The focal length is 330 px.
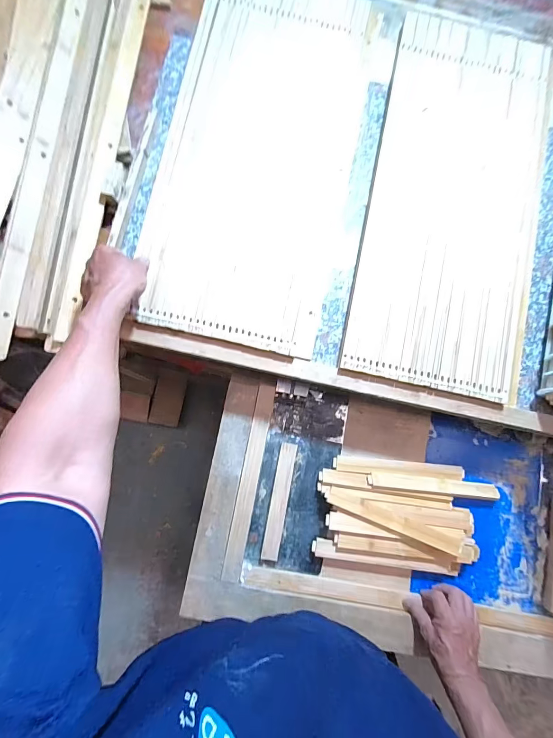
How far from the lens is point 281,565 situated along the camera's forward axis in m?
0.58

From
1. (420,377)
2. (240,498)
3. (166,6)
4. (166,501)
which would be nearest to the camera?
(420,377)

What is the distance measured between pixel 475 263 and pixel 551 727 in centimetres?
189.3

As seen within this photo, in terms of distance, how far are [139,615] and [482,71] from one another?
71.09 inches

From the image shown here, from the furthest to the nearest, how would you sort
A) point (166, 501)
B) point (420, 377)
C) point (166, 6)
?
point (166, 501)
point (166, 6)
point (420, 377)

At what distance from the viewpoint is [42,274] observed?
1.777 ft

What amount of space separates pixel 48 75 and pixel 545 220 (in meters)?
0.91

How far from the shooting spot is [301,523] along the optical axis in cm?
59.3

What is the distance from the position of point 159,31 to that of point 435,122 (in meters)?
0.55

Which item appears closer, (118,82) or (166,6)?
(118,82)

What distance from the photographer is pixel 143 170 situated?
0.60m

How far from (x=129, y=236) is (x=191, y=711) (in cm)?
61.5

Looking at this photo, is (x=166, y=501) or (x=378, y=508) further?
(x=166, y=501)

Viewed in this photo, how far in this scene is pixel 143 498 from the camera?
1318mm

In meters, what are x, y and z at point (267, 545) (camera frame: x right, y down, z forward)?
(-0.015, 0.319, 0.571)

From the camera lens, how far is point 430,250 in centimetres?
56.1

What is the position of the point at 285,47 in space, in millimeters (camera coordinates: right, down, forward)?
(18, -584, 625)

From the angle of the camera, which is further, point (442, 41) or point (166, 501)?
point (166, 501)

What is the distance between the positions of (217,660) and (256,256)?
521 millimetres

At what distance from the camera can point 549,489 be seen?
60.8 centimetres

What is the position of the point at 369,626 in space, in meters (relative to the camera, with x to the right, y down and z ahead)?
(0.164, 0.454, 0.545)

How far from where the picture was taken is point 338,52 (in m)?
0.63

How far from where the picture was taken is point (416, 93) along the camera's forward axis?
1.973 feet
